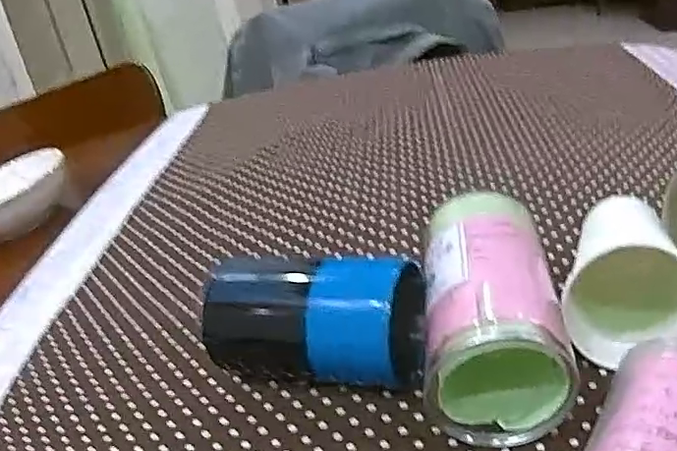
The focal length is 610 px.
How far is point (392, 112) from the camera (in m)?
0.637
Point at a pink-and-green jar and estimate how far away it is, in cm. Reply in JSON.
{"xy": [495, 319], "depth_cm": 24.1}
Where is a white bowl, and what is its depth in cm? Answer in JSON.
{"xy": [4, 206], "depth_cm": 59.1}
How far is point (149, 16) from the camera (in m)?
2.148
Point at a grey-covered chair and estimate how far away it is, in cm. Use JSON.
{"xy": [363, 34], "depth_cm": 98.6}
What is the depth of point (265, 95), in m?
0.809
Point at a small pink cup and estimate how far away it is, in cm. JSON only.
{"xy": [672, 432], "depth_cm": 18.1}
